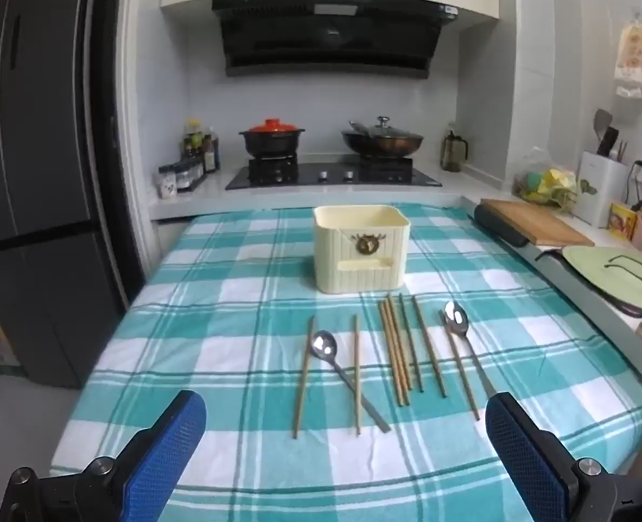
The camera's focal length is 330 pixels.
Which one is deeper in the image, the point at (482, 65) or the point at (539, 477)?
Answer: the point at (482, 65)
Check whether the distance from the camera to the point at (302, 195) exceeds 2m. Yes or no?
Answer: no
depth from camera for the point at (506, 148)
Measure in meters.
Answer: 1.064m
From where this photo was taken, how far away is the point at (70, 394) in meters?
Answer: 1.198m
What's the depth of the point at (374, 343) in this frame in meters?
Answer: 0.465m
